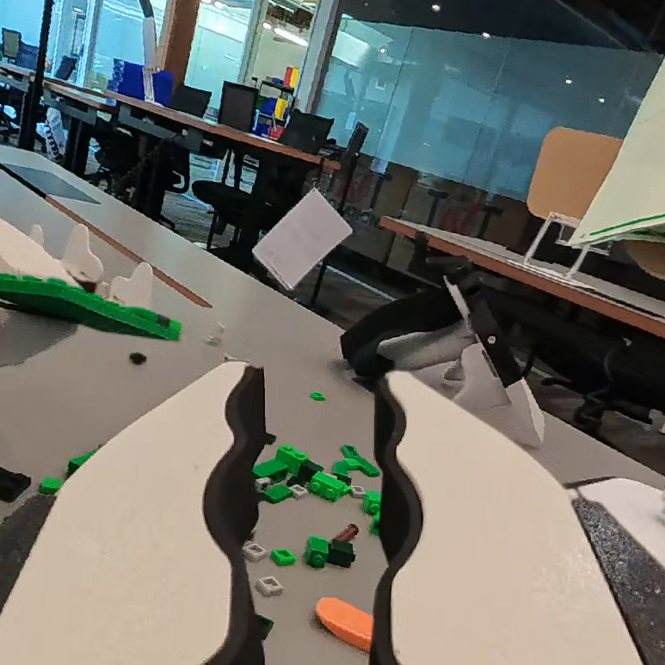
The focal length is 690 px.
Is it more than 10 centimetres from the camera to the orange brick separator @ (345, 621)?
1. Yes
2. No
1
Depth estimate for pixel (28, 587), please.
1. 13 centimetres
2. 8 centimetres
2
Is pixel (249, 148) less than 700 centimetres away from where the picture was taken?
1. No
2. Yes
2
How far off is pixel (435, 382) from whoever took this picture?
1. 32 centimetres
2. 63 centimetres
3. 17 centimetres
2
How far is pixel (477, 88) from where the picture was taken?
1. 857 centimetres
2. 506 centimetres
2
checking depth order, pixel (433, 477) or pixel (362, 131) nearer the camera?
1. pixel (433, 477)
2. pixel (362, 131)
1
